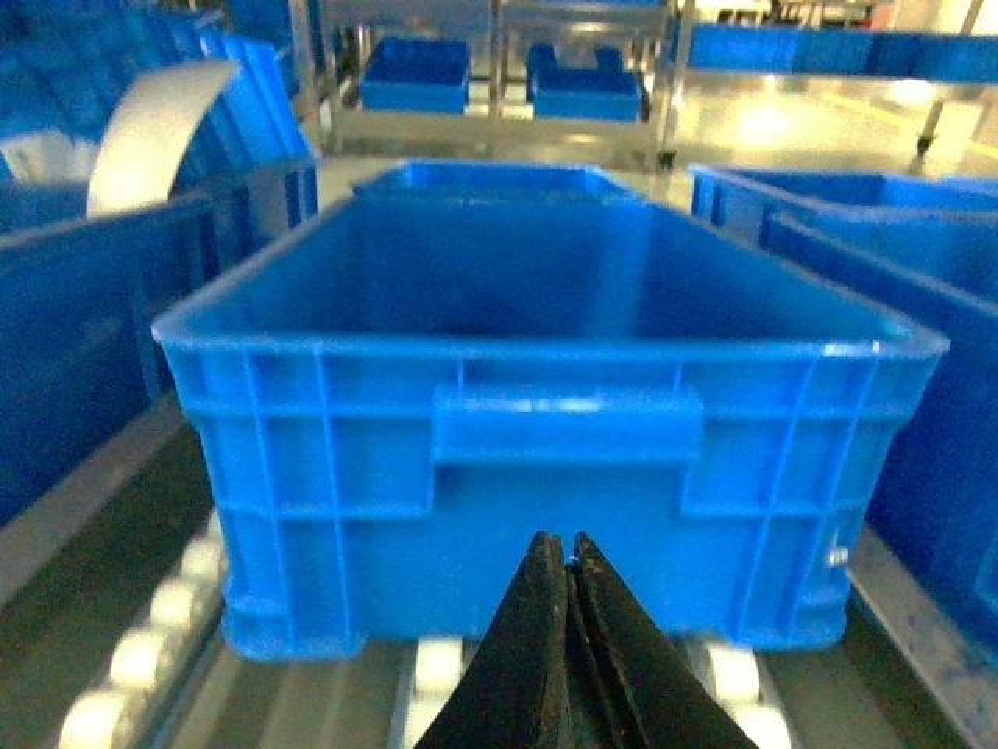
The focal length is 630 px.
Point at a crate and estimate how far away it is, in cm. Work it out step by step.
Location: (424, 383)
Opposite edges: (201, 432), (910, 415)
Apparent size = √((910 - 201)² + (432 - 415)²) = 709 px
Real size ≈ 29.0 cm
Depth = focal length · real size / apparent size = 630 · 29.0 / 709 = 25.8 cm
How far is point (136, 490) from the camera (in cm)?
40.2
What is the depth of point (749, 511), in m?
0.273
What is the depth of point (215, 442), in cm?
25.3
